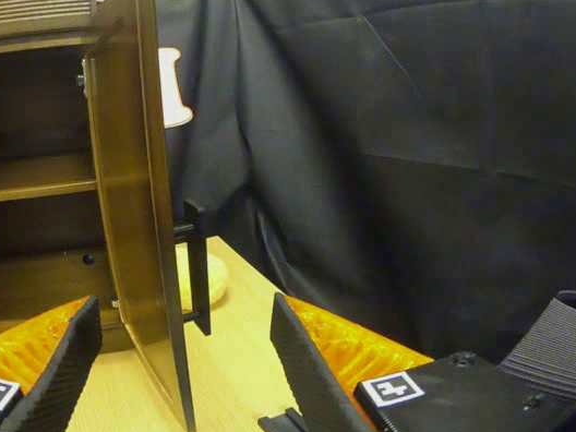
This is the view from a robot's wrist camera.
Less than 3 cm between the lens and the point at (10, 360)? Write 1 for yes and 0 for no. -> 0
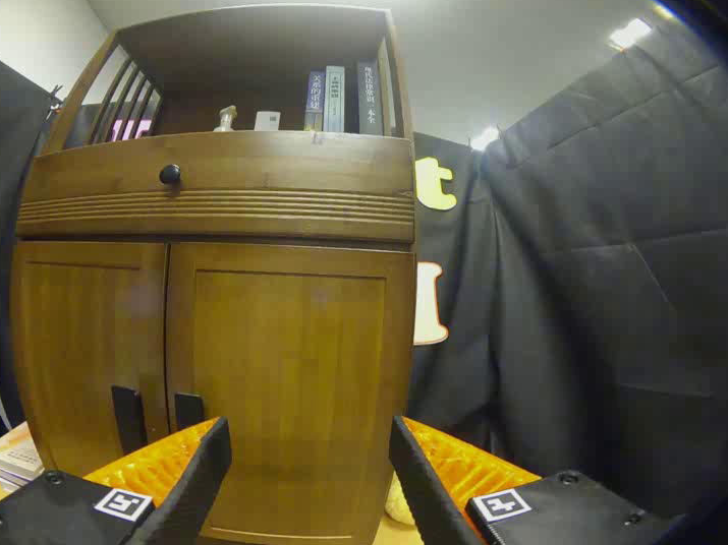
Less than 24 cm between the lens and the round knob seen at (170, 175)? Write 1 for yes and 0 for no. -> 0
